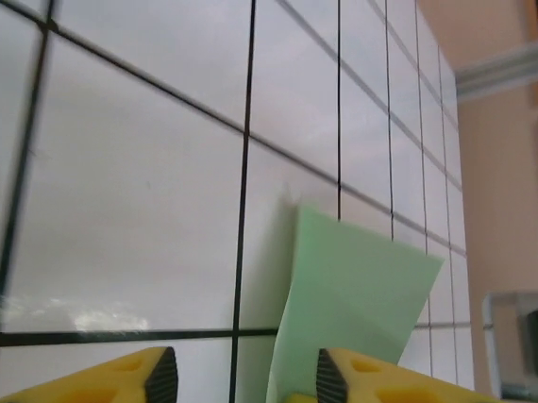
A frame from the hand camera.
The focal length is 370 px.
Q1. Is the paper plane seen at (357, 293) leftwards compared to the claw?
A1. Nope.

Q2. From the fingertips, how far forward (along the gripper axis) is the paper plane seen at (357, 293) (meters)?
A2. 0.099

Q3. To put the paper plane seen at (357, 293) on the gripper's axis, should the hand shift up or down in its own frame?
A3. down

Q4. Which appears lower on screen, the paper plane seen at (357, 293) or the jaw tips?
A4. The jaw tips.

